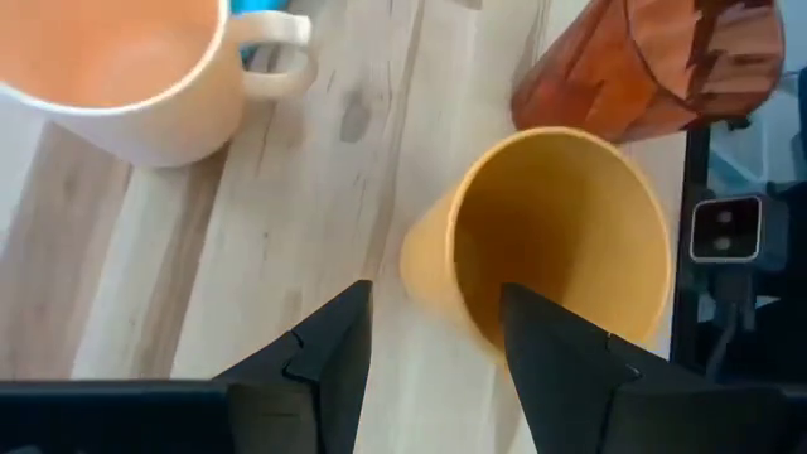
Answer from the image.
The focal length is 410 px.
> Along the approach direction, how far is the cup at <124, 67> past the fingertips, in cm? A rough figure will do. Answer in JSON.
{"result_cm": 14}
> Which direction, left or right, aligns the end effector with the cup at <124, 67>? Answer in JSON.
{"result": "left"}
> which way in the cam pic up or down so the jaws face the cup at <124, 67>
Answer in JSON.
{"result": "up"}
